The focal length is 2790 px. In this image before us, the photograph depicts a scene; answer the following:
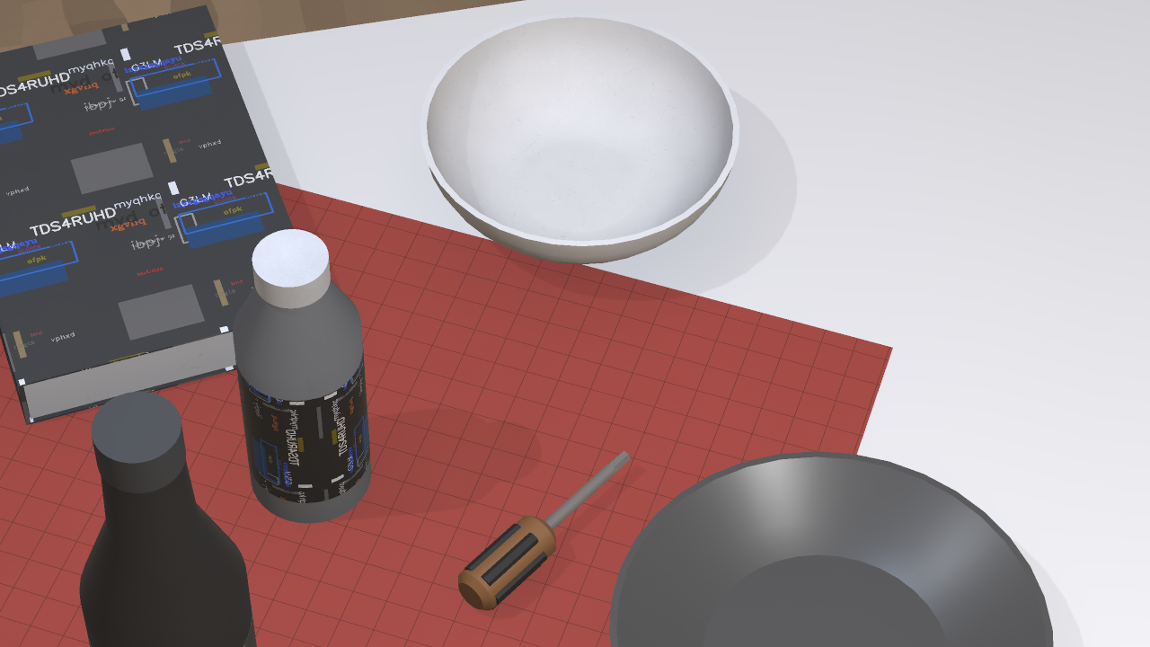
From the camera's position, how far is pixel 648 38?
4.318ft

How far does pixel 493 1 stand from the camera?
2268mm

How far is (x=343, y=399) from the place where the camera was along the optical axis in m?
1.132

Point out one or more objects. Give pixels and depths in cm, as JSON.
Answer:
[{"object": "bottle", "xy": [302, 383], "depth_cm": 111.2}, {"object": "screwdriver", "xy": [523, 548], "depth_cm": 115.5}]

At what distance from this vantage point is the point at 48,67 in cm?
131.6

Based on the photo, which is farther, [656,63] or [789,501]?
[656,63]

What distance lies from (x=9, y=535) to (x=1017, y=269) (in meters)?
0.470

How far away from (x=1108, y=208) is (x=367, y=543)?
1.280ft

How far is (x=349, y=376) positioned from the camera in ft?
3.694

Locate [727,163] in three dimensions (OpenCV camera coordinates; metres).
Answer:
(0.069, -0.073, 1.260)

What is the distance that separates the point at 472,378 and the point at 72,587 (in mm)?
199

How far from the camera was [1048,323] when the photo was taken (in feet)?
4.145

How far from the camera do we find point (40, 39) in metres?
2.232

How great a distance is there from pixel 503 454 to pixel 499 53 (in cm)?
21.2

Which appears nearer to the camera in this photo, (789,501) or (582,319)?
(789,501)

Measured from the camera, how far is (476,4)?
89.21 inches

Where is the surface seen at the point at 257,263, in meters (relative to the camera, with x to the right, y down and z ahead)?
(-0.124, -0.023, 1.090)

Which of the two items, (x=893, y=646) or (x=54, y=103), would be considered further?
(x=54, y=103)
